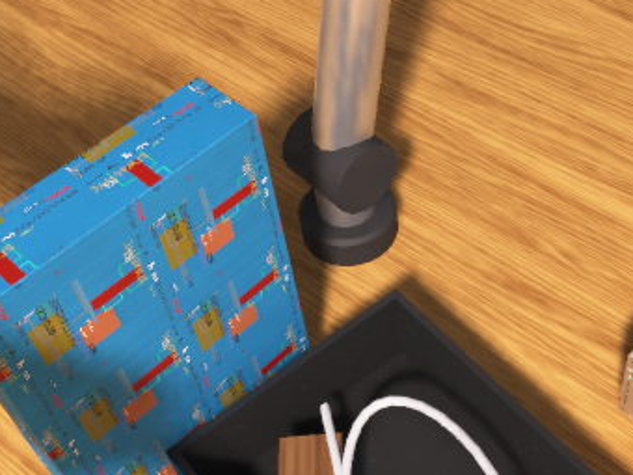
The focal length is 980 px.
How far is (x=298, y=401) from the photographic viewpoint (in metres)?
0.73

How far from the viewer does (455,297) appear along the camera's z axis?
813mm

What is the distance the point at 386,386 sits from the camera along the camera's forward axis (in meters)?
0.76

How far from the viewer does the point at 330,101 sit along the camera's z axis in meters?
0.74

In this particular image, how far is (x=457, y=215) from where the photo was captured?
870 millimetres

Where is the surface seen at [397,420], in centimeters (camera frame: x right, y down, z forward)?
(6.2, 13.8, 74.3)

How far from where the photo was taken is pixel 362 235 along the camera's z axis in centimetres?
82.3

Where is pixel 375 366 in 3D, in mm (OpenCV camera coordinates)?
(47, 101, 769)

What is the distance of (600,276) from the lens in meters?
0.81

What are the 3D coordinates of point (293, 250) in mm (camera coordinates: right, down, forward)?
(-19, 12, 867)

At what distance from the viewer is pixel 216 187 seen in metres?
0.57

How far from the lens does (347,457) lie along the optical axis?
67.0 centimetres
